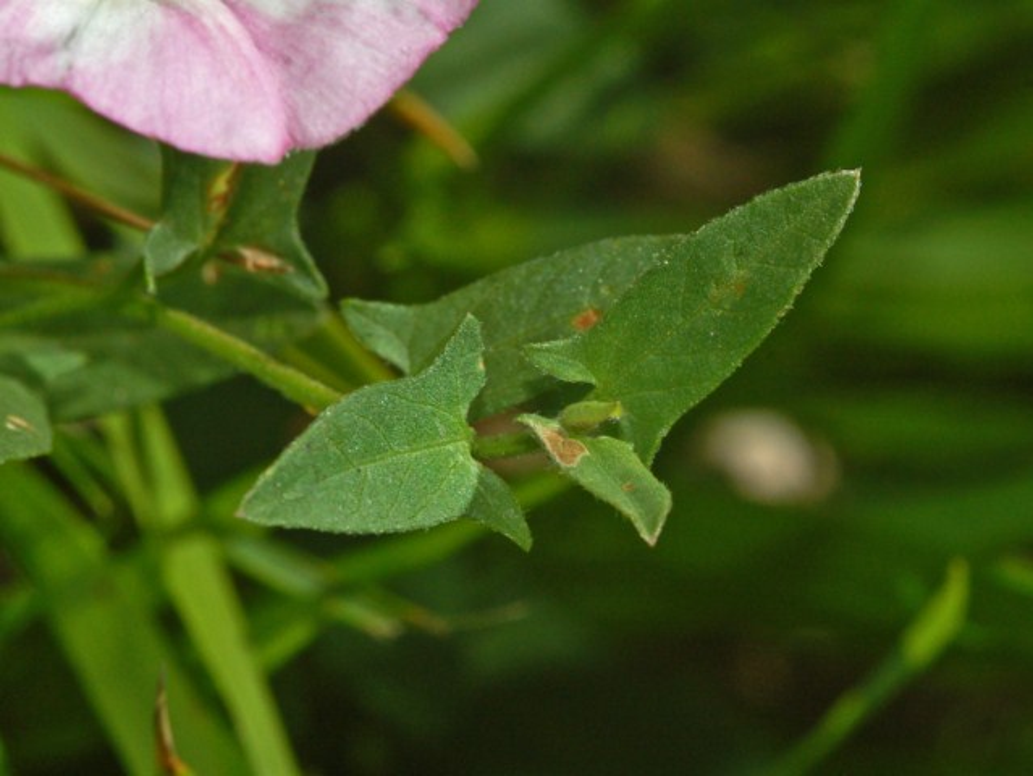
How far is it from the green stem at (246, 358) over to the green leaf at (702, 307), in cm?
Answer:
3.5 cm
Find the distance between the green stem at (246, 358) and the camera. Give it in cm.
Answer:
17.8 cm
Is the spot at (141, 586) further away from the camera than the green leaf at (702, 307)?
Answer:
yes
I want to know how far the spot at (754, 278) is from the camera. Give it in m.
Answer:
0.163 m
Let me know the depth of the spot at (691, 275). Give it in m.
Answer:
0.165 m
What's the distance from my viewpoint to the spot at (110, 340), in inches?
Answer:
7.8 in
